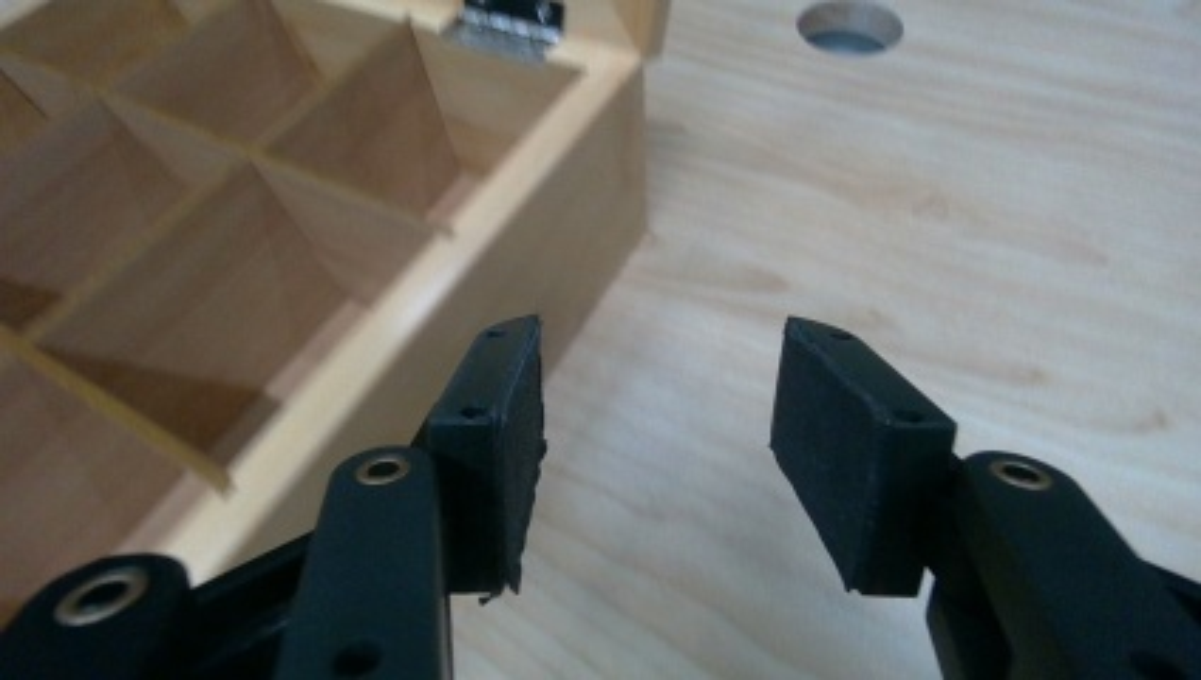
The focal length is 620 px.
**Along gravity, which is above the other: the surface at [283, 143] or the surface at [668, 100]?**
It's the surface at [283, 143].

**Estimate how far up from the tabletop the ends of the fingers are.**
The drop is 0.080 m.

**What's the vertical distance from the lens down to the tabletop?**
It's 0.179 m up.

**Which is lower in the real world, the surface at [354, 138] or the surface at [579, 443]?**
The surface at [579, 443] is lower.

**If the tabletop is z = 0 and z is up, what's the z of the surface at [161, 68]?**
Its height is 0.069 m.

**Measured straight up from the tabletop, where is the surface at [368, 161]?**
It's 0.045 m up.

